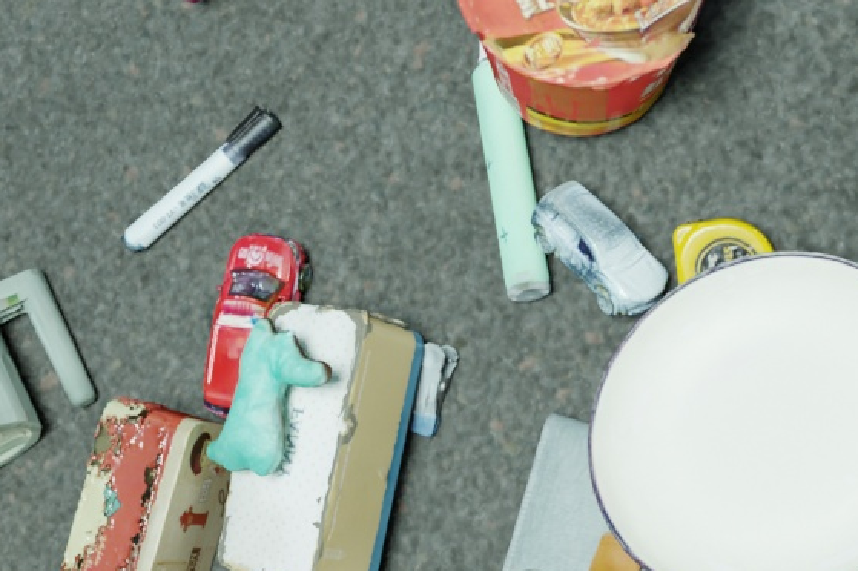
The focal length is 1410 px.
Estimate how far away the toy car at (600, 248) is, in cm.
80.3
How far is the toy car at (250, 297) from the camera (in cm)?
87.6
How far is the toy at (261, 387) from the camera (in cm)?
80.1
